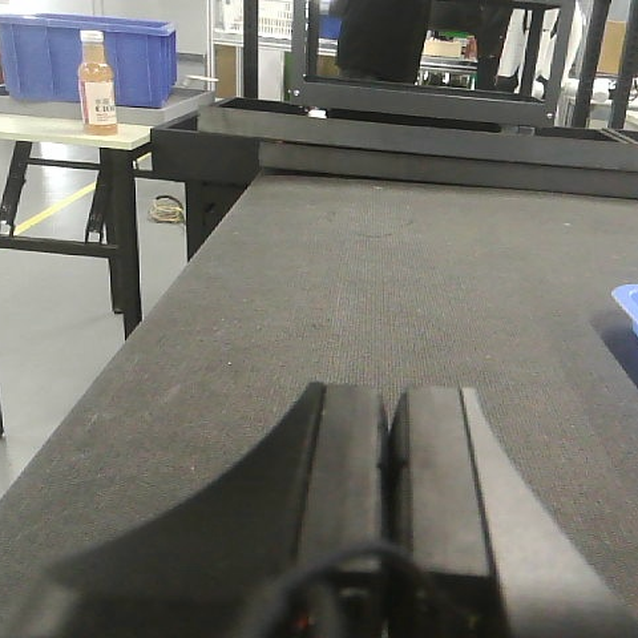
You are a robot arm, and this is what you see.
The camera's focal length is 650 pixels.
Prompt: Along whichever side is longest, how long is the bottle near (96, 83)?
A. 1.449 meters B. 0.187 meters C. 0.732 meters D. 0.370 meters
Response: B. 0.187 meters

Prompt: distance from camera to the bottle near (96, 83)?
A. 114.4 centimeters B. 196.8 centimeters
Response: A. 114.4 centimeters

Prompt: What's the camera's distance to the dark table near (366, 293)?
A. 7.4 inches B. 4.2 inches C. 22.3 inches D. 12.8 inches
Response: C. 22.3 inches

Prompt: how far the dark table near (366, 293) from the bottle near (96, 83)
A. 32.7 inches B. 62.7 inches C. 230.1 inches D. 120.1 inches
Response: A. 32.7 inches

